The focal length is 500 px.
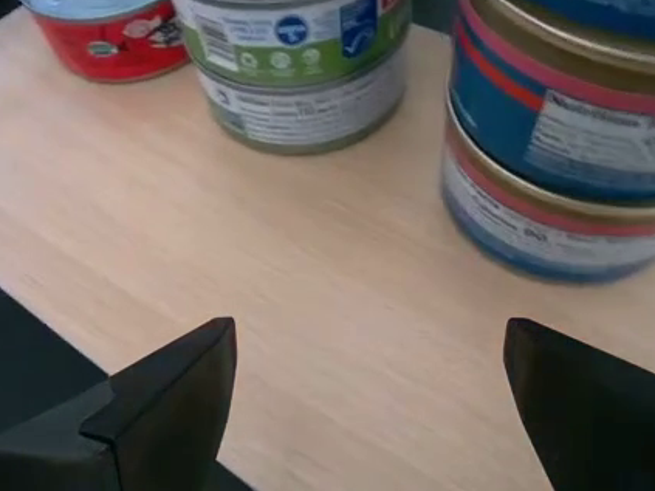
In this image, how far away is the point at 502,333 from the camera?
150mm

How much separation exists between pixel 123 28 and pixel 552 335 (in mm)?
200

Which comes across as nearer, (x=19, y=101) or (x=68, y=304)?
(x=68, y=304)

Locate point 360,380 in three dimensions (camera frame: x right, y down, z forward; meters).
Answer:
(0.010, 0.040, 0.146)

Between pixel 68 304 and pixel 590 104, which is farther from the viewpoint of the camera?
pixel 68 304

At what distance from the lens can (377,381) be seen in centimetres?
14.5

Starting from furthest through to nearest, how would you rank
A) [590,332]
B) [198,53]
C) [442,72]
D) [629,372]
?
[442,72] > [198,53] > [590,332] > [629,372]

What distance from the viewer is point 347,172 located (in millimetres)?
189

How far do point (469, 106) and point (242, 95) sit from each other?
0.263ft

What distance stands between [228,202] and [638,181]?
129 millimetres

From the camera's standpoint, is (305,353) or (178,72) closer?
(305,353)

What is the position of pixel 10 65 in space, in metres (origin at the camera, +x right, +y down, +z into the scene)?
(-0.154, -0.087, 0.242)

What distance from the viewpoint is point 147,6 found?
205mm

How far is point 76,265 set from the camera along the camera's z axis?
17.6 cm

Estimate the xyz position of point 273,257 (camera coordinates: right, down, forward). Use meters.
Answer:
(-0.018, 0.004, 0.171)

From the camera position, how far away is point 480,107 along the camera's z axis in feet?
0.408

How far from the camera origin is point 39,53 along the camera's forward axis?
0.807ft

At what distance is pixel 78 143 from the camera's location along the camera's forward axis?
0.209 meters

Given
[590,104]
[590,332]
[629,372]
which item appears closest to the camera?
[629,372]

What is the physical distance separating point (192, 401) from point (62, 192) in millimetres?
149

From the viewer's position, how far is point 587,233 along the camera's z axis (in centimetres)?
13.1

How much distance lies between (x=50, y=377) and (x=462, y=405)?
0.907 ft
